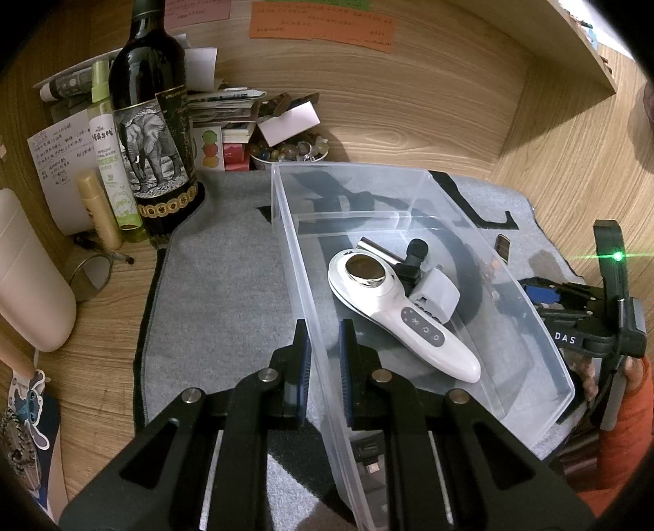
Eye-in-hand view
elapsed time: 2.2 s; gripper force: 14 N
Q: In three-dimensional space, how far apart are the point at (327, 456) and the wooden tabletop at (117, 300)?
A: Approximately 23.1 centimeters.
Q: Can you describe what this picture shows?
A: A black two-fingered gripper reaches toward a clear plastic container holding a white handheld device and a few small items, on a grey mat surrounded by bottles, papers and wooden panels.
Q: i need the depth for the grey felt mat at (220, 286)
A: Approximately 20.2 centimeters.
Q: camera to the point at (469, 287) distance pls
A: Approximately 20.1 centimeters.
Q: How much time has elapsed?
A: The elapsed time is 2.2 s.
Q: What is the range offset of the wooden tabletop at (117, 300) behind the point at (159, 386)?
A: Approximately 4.6 centimeters.
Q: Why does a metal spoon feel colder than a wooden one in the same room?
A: Metal conducts heat away from your hand faster than wood does, so it feels colder.
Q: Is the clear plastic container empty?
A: No, it has a white handheld device and some other small items in it.
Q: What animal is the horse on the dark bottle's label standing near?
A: The animal pictured on the bottle's label is an elephant, not a horse.
